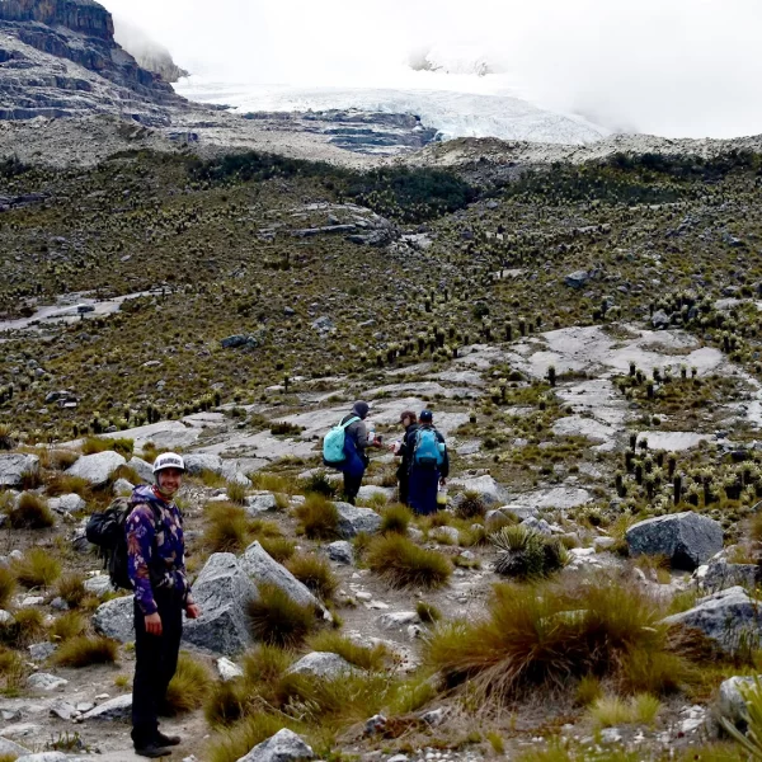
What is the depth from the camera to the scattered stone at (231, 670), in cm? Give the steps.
Opposite edges: (216, 669), (241, 669)
True size across the view ~ 22.6 cm
Size in pixels = 241 - 216 = 25 px
Focal length ~ 730 px
Depth = focal length * true size / size in pixels = 730 * 22.6 / 25 = 659.9 cm
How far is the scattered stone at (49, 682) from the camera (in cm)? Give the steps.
Opposite edges: (27, 678), (66, 685)
True size across the view ~ 35.0 cm
Size in pixels = sqrt((66 - 27)**2 + (685 - 678)**2) = 40 px
Depth = focal length * true size / size in pixels = 730 * 35.0 / 40 = 638.8 cm
